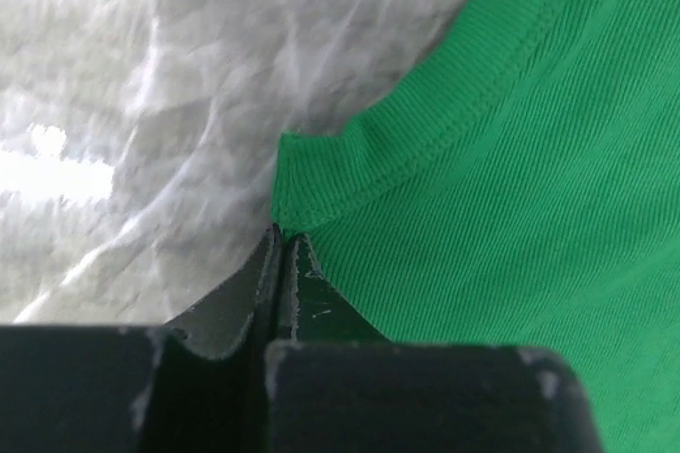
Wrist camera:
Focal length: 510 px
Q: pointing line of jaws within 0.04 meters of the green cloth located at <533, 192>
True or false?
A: False
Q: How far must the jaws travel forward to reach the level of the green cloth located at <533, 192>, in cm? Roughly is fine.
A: 2 centimeters
